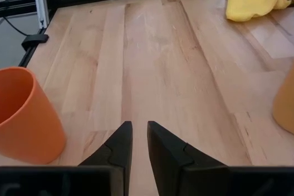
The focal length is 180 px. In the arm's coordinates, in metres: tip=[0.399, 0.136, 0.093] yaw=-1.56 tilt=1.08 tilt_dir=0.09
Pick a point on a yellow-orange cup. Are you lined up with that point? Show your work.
Yellow-orange cup: at (290, 104)
Spot straight below the gripper: (150, 180)
Gap right in the picture ≈ 0.145 m
Gap up in the picture ≈ 0.053 m
Picture right, in the arm's axes = (cos(yaw), sin(yaw)) = (cos(-1.56), sin(-1.56)) = (0.011, -1.000)
Picture up, in the arm's axes = (-sin(yaw), cos(yaw)) = (1.000, 0.011)
Move = gap right · picture right + gap up · picture up = 0.145 · (0.011, -1.000) + 0.053 · (1.000, 0.011) = (0.055, -0.144) m
New position = tip + move = (0.399, 0.136) + (0.055, -0.144) = (0.454, -0.008) m
Length of the move = √(0.055² + (-0.144)²) = 0.154 m
Lined up (within 0.02 m)? 0.154 ≥ 0.02, so no
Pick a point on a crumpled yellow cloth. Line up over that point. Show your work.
Crumpled yellow cloth: at (257, 6)
Spot straight below the gripper: (150, 180)
Gap right in the picture ≈ 0.228 m
Gap up in the picture ≈ 0.293 m
Picture right, in the arm's axes = (cos(yaw), sin(yaw)) = (cos(-1.56), sin(-1.56)) = (0.011, -1.000)
Picture up, in the arm's axes = (-sin(yaw), cos(yaw)) = (1.000, 0.011)
Move = gap right · picture right + gap up · picture up = 0.228 · (0.011, -1.000) + 0.293 · (1.000, 0.011) = (0.296, -0.225) m
New position = tip + move = (0.399, 0.136) + (0.296, -0.225) = (0.695, -0.089) m
Length of the move = √(0.296² + (-0.225)²) = 0.372 m
Lined up to begin with (within 0.02 m)? 0.372 ≥ 0.02, so no
